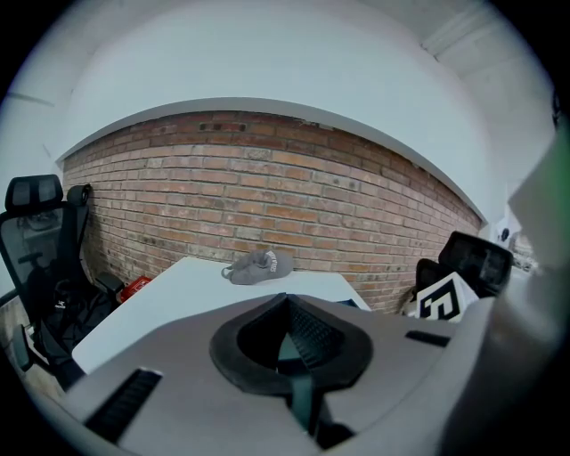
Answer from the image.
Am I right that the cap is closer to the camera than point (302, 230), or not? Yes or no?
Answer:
yes
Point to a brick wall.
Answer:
(266, 196)
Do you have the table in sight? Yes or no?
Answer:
yes
